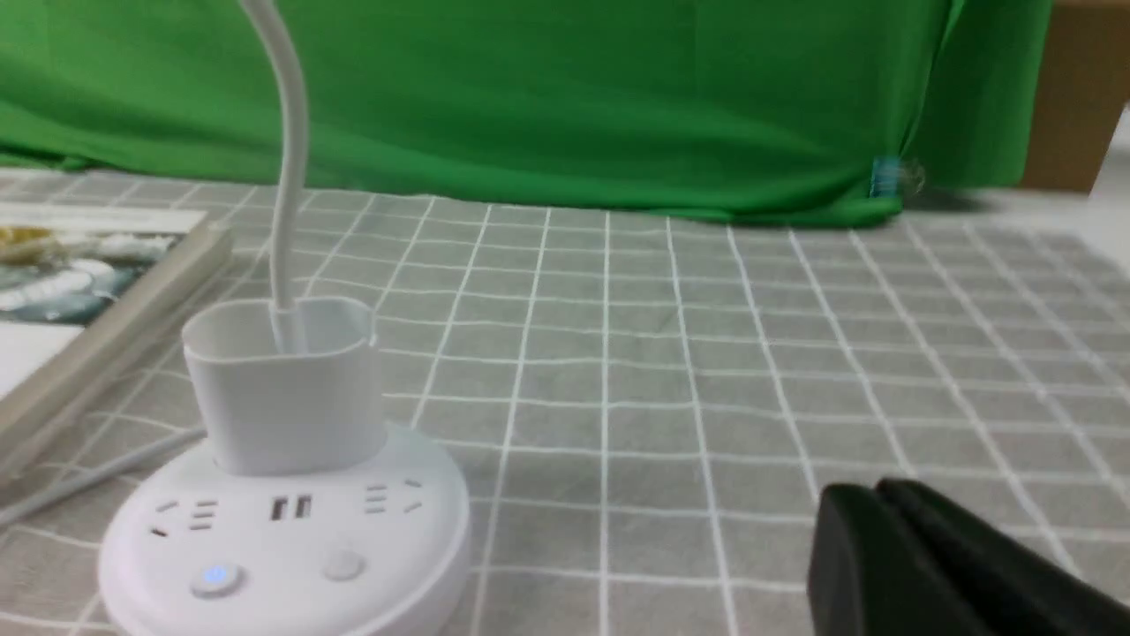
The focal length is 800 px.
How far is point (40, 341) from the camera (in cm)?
37.7
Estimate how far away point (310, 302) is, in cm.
31.9
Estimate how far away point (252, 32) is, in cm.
59.7
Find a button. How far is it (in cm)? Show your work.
Pixel: (217, 581)
Edge pixels: (192, 580), (242, 580)
Span in the image = 242 - 192 = 50 px
True span ≈ 1.6 cm
Depth = focal length × true span / span in the image = 800 × 1.6 / 50 = 25.6 cm
